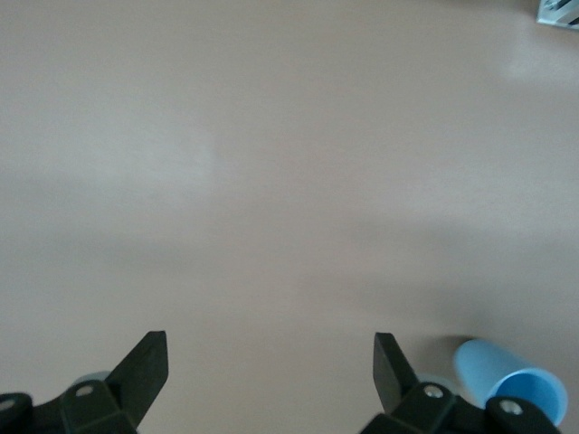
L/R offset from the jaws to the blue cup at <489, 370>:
22 centimetres right
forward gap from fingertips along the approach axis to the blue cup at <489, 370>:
20 centimetres
